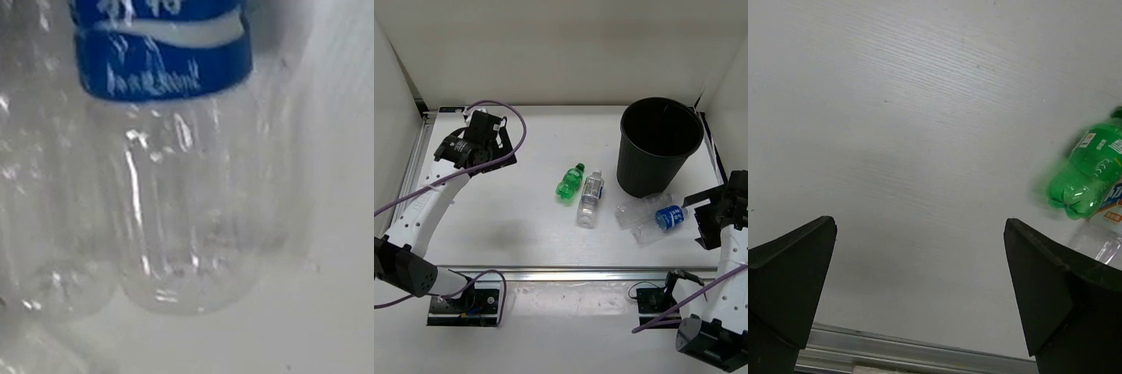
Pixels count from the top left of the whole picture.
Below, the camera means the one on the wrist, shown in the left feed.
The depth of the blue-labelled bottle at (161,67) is 10.3 in.
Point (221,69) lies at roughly 10.5 in from the camera.
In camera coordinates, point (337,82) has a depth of 11.8 in.
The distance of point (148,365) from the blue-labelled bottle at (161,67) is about 8.5 in.
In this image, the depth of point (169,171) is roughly 13.9 in.
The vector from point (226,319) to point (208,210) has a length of 2.6 in.
